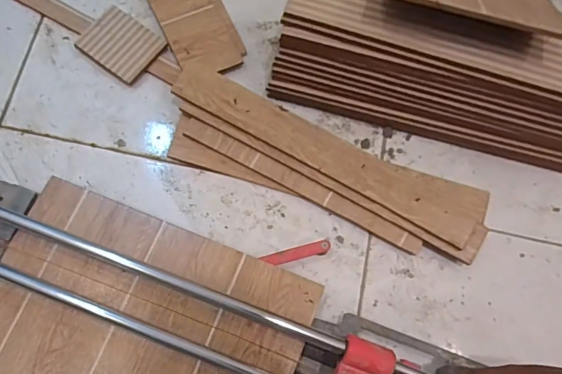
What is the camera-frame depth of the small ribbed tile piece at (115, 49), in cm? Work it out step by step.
Edge pixels: (92, 22), (148, 65)
Real size parallel to the image plane ≈ 9.4 cm
Size in the image = sqrt((148 - 92)^2 + (65 - 22)^2) = 71 px
Focal length ≈ 440 px
Distance from the camera = focal length * real size / size in the image = 440 * 9.4 / 71 = 58.3 cm
